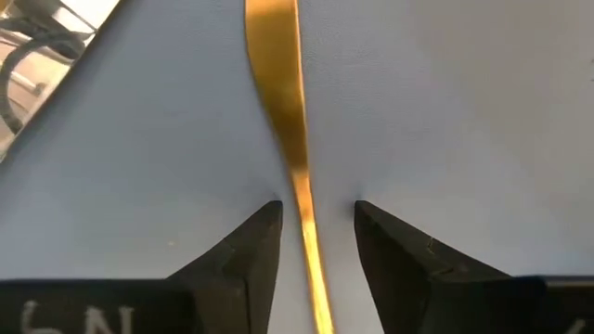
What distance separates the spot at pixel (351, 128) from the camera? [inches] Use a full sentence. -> The depth of the spot at pixel (351, 128) is 4.3 inches.
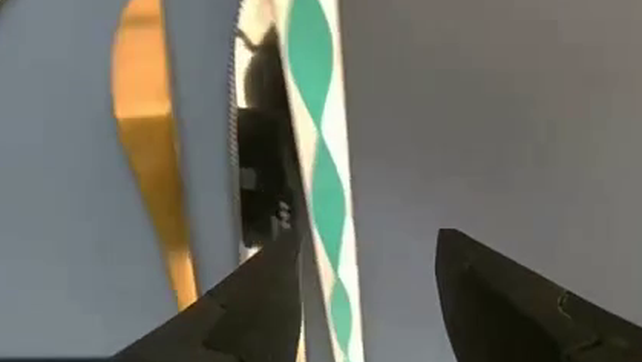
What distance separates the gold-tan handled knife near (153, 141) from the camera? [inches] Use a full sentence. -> The depth of the gold-tan handled knife near (153, 141) is 5.0 inches.
